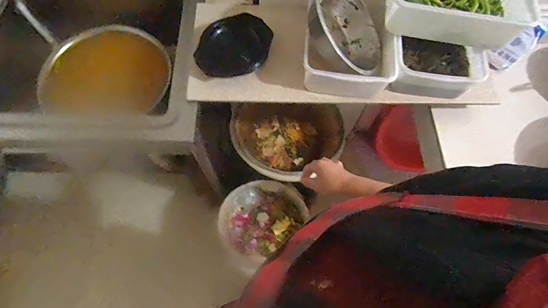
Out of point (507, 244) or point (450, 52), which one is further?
point (450, 52)

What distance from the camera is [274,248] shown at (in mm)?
1218

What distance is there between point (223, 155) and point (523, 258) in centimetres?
109.0

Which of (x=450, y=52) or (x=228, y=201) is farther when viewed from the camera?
(x=228, y=201)

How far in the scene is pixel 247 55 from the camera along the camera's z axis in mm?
793

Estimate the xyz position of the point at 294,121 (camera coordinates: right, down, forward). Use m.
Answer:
(0.079, -0.128, 1.192)

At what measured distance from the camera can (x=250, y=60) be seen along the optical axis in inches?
31.45

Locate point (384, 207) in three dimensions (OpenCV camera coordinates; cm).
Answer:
(10.1, 4.9, 27.7)

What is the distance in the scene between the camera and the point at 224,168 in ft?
4.123

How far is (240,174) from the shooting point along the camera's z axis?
1268mm

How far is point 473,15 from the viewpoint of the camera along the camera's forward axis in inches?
24.49

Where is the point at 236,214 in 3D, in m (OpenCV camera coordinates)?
(-0.149, 0.244, 1.217)

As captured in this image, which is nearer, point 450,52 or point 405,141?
point 450,52

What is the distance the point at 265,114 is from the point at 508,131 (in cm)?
77.1

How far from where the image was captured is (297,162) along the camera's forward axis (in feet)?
3.746

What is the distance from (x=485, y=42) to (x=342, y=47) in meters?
0.326

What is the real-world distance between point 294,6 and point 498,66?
0.609 meters

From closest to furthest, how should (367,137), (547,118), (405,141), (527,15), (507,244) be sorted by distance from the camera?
1. (507,244)
2. (527,15)
3. (547,118)
4. (405,141)
5. (367,137)

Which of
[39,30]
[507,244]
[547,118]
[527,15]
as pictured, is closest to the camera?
[507,244]

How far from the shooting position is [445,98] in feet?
2.488

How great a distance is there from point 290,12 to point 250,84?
1.001ft

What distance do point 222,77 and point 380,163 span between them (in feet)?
3.482

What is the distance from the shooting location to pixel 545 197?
228 mm
